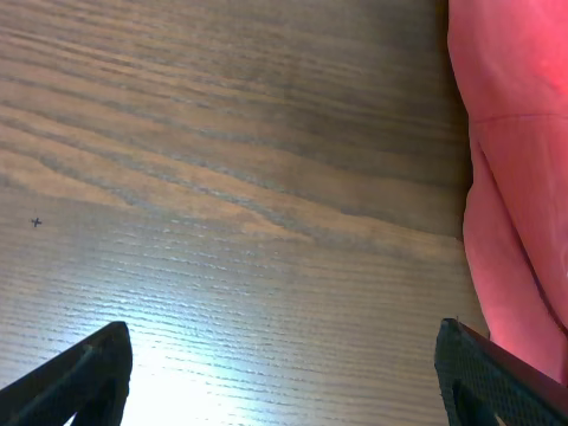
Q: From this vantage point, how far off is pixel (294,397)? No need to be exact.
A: Depth: 9 in.
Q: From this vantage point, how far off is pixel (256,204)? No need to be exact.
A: Depth: 9 in.
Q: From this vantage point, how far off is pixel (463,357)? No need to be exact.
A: Depth: 3 in.
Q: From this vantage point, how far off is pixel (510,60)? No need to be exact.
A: Depth: 9 in.
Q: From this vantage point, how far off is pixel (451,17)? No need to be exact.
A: Depth: 9 in.
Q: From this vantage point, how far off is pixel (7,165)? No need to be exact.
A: Depth: 9 in.
